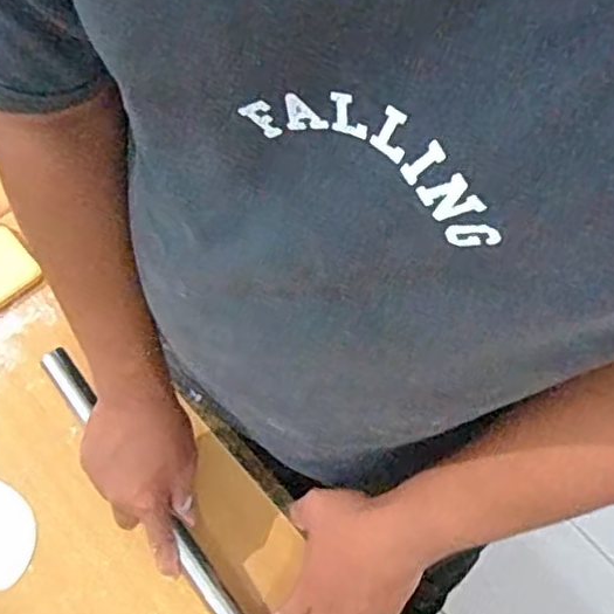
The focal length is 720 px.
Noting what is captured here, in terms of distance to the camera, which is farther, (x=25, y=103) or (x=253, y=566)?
(x=253, y=566)

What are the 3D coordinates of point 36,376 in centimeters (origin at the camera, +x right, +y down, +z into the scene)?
(-25.7, 6.6, 66.5)

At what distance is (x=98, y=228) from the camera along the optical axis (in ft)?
1.498

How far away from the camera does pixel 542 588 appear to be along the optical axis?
1.393 m

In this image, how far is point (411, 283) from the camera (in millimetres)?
270

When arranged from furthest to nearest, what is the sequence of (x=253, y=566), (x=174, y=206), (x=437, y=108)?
(x=253, y=566), (x=174, y=206), (x=437, y=108)

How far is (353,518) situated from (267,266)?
0.270 meters

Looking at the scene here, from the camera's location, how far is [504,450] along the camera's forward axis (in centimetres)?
41.8

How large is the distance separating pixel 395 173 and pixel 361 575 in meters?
0.364

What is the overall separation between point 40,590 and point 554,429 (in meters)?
0.451

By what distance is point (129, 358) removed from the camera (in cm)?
51.1

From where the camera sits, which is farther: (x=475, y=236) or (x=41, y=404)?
(x=41, y=404)

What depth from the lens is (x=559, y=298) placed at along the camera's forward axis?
0.815 ft

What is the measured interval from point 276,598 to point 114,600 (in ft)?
0.455

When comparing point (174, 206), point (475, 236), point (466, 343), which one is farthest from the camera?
point (174, 206)

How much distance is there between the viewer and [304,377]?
0.381 metres

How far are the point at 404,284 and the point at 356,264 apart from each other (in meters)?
0.020

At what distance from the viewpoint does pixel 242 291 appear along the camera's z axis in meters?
0.339

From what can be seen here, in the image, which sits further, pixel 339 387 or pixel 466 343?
pixel 339 387

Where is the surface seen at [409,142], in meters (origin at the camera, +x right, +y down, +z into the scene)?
(0.031, -0.051, 0.226)

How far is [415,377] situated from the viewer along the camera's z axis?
339 millimetres

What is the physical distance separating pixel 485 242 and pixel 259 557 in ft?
1.533

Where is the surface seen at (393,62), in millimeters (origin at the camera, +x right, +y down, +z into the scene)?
(24, -69, 208)
